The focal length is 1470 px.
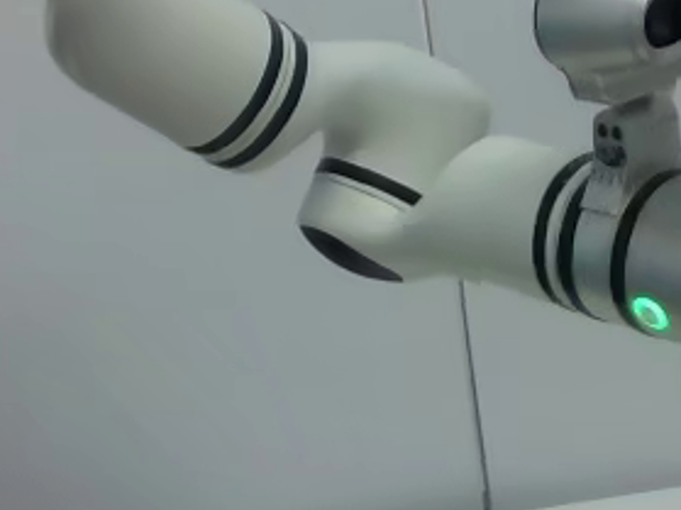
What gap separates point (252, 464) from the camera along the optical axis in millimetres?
863

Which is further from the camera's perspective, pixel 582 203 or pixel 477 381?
pixel 477 381

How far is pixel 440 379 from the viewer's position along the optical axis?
0.863 m

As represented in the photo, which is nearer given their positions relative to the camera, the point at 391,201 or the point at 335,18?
the point at 391,201

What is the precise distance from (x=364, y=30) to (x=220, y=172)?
115mm

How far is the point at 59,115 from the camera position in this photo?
838 millimetres

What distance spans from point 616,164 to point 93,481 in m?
0.461

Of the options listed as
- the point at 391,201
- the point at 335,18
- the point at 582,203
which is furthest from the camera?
the point at 335,18

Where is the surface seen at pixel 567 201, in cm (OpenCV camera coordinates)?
(8.0, -1.9, 51.6)

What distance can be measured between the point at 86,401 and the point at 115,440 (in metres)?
0.028

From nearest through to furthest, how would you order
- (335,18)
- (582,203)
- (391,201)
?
(582,203) → (391,201) → (335,18)

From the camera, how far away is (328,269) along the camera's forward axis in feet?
2.798

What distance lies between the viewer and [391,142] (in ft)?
1.879

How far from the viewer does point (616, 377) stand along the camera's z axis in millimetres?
866

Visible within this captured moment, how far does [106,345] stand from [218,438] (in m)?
0.084

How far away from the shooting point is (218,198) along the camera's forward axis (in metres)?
0.846

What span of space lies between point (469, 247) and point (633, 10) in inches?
5.23

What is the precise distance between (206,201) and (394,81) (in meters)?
0.294

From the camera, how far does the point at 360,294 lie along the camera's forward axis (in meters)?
0.856

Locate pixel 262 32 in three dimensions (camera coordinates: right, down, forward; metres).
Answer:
(-0.028, -0.081, 0.540)

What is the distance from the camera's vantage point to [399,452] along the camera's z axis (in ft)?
2.841

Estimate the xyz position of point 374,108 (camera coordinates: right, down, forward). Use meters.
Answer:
(0.013, -0.057, 0.571)
